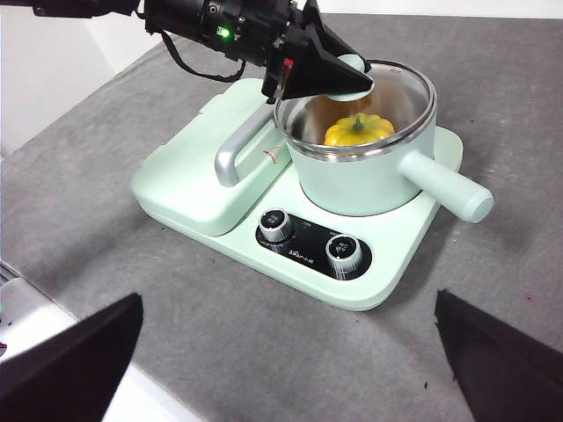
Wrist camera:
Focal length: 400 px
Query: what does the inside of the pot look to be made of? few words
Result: Shiny metal, likely stainless steel
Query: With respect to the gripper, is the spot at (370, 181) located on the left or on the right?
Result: Right.
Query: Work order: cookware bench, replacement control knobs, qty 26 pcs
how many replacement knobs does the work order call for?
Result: The work order calls for 26 pcs.
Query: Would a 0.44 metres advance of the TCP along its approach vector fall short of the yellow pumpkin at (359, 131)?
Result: Nope
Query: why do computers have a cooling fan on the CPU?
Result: The fan carries heat away so the processor doesn't overheat and slow down or shut off.
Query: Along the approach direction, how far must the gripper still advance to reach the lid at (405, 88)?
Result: 0.330 metres from the fingertips.
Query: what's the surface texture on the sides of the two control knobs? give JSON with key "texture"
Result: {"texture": "ridged"}
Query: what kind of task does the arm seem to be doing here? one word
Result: Placing
